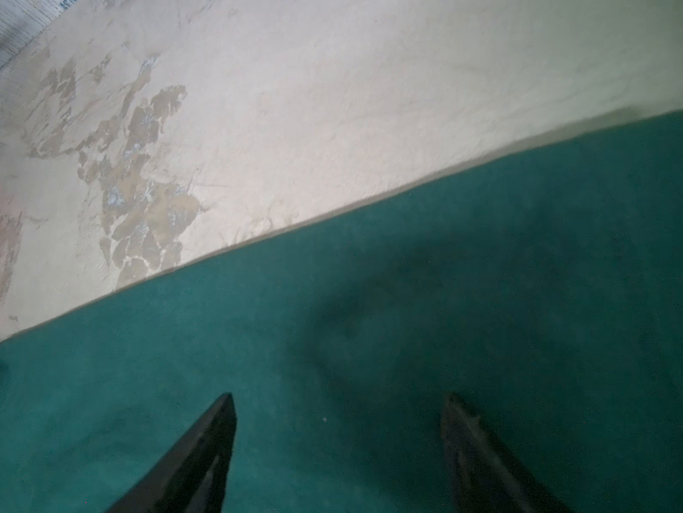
**i need the depth for the point at (86, 57)
A. 271 millimetres B. 154 millimetres**
A

**How far is the point at (273, 351) located from the point at (84, 341)?
A. 45 millimetres B. 149 millimetres C. 82 millimetres**
B

**Which one is farther, camera-wise: the point at (284, 103) or the point at (506, 399)?
A. the point at (284, 103) B. the point at (506, 399)**
A

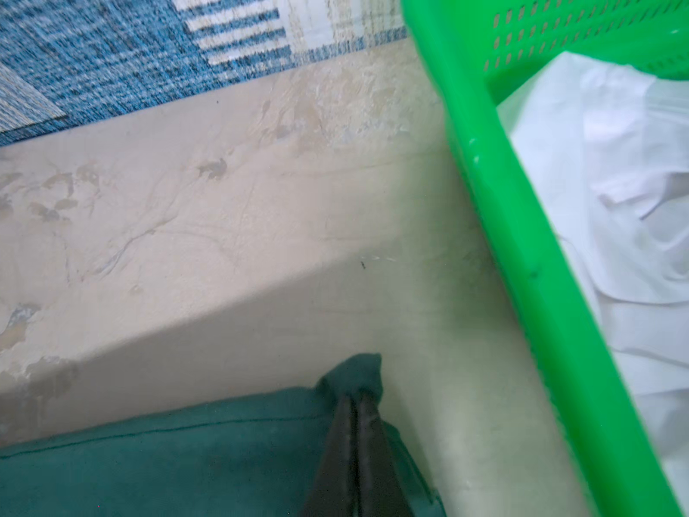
**i need the depth for the point at (572, 346)
A. 68 millimetres B. 148 millimetres**
A

**How far is the point at (58, 115) located from the point at (555, 326)?
A. 1252 millimetres B. 390 millimetres C. 699 millimetres D. 2244 millimetres**
B

**Which one is farther, camera-wise: the point at (437, 84) or the point at (58, 115)?
A. the point at (58, 115) B. the point at (437, 84)**
A

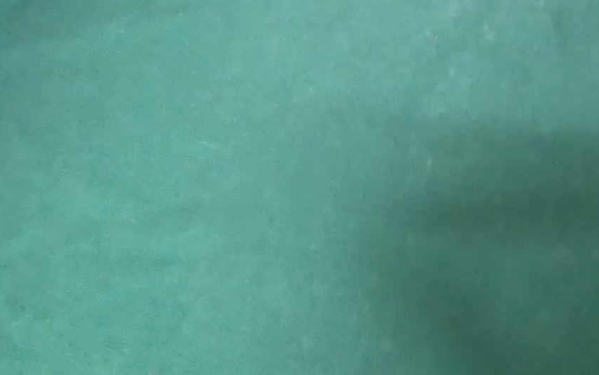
**i need the depth for the point at (219, 39)
A. 212 millimetres B. 971 millimetres C. 99 millimetres D. 453 millimetres**
A

**How far is the point at (204, 151) located from the point at (492, 339)?
A. 128 millimetres B. 239 millimetres C. 446 millimetres**
A

**Which one is farther, camera-wise: the point at (389, 14) or the point at (492, 339)?
A. the point at (389, 14) B. the point at (492, 339)**
A

